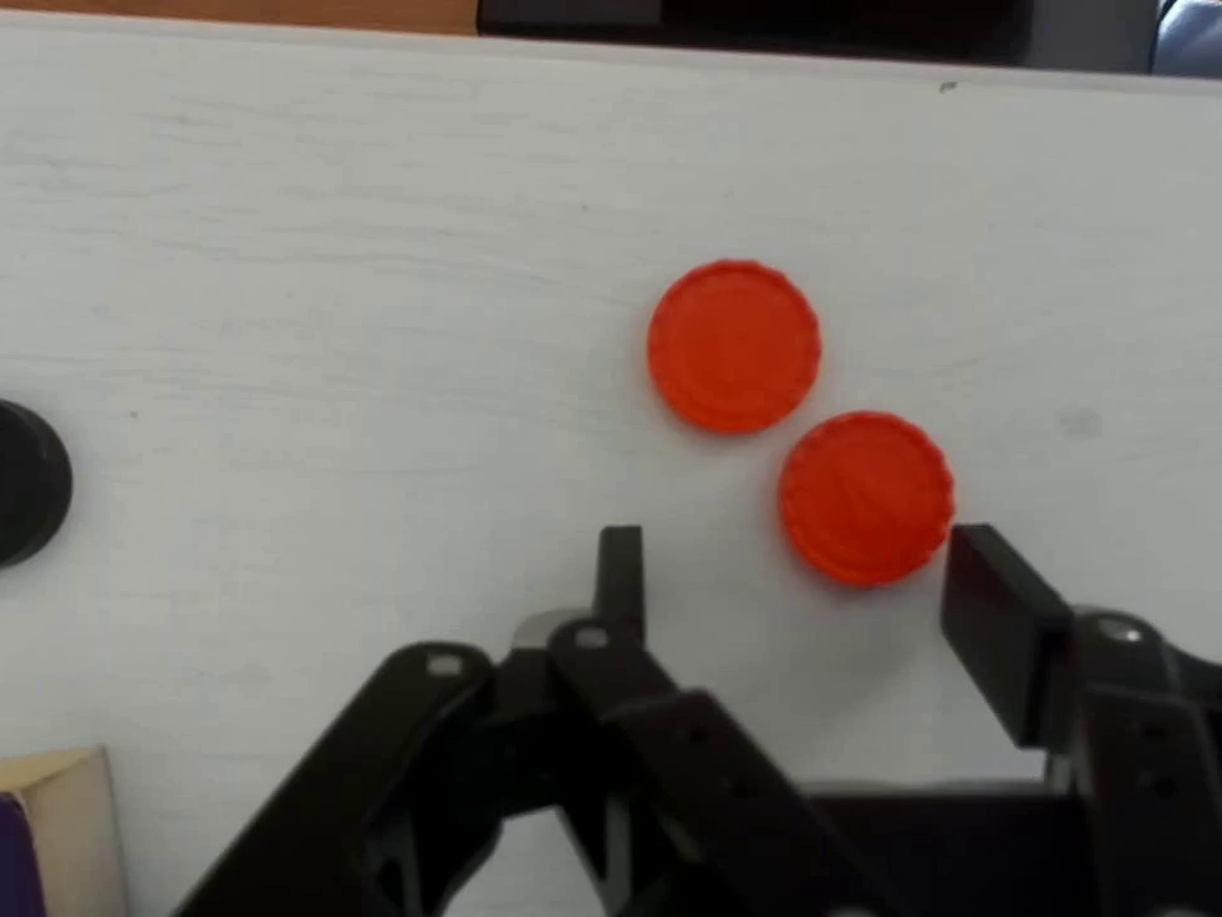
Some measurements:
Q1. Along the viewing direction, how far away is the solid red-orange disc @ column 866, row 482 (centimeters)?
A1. 16.8 cm

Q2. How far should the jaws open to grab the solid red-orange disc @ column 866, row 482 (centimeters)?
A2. 3.1 cm

